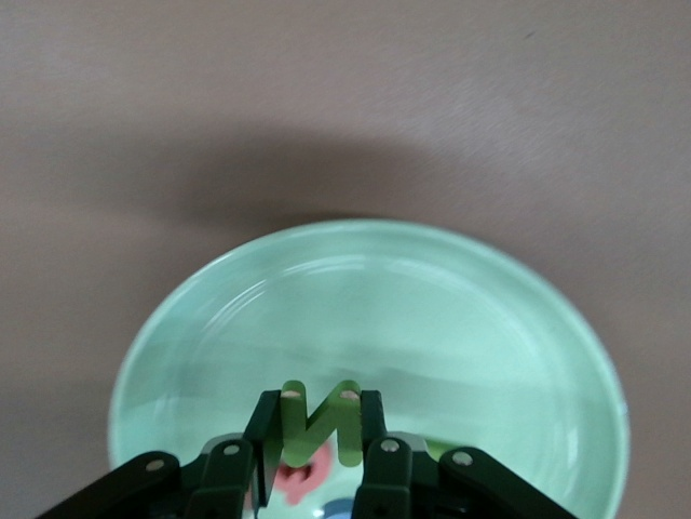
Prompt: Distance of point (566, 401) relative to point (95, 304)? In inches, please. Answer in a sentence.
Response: As the crow flies, point (95, 304) to point (566, 401) is 7.8 inches.

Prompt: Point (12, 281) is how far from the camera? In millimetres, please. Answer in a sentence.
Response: In this image, the depth of point (12, 281) is roughly 175 millimetres.

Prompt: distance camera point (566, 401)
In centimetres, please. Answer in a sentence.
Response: From the lens, point (566, 401) is about 16.6 centimetres away.

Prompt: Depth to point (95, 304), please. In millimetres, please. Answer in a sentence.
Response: The range from the camera to point (95, 304) is 176 millimetres.

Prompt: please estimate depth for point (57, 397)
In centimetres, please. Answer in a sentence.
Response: The z-distance from the camera to point (57, 397) is 18.9 centimetres.

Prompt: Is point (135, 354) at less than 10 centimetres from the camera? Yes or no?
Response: No.

